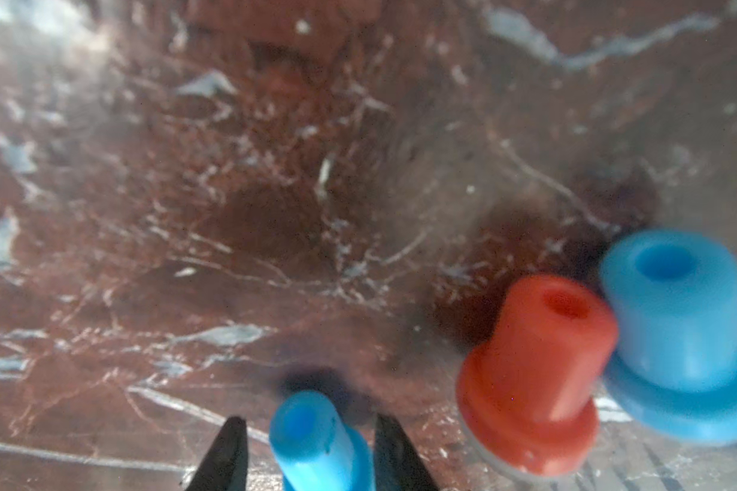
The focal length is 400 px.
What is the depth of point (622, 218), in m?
0.07
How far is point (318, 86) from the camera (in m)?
0.05
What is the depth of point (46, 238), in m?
0.06
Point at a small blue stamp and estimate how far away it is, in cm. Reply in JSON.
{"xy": [320, 466], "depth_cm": 9.3}
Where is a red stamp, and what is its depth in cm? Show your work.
Location: (535, 376)
Edge pixels: (498, 460), (588, 289)
Apparent size = sqrt((588 - 498)**2 + (460 - 289)**2) = 193 px
Actual size ~ 3.6 cm
Distance from the camera = focal length * actual size / apparent size = 400 * 3.6 / 193 = 7.5 cm
